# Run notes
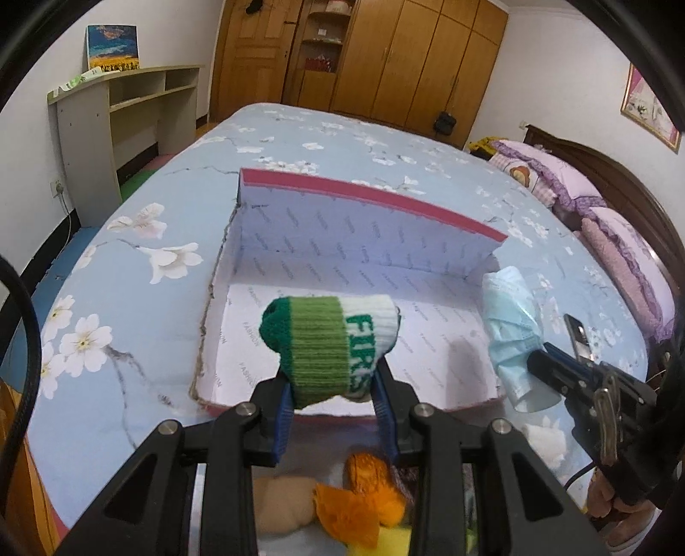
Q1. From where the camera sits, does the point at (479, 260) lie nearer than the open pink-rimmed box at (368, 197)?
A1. No.

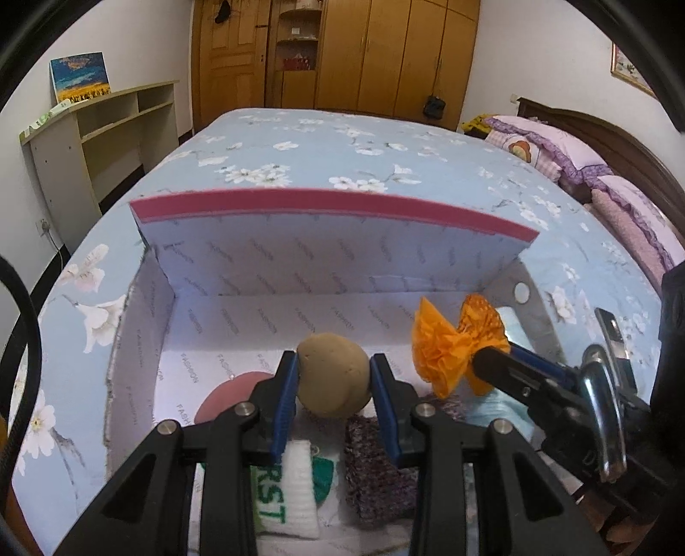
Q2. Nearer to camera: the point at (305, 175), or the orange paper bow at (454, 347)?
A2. orange paper bow at (454, 347)

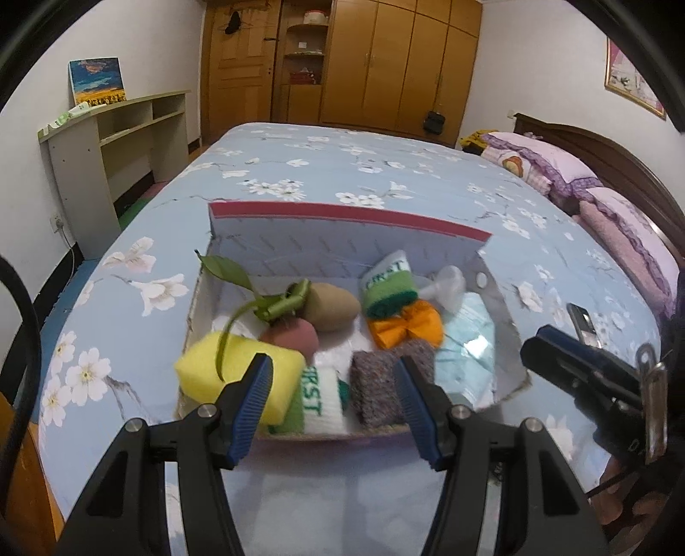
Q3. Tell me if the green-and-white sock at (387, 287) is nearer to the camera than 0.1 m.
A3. No.

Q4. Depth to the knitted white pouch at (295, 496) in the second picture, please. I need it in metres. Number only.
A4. 0.088

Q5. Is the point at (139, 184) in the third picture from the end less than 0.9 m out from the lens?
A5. No.

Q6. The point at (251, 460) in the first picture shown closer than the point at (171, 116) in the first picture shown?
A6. Yes.

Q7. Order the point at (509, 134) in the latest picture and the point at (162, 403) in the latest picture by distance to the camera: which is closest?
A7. point at (162, 403) in the latest picture

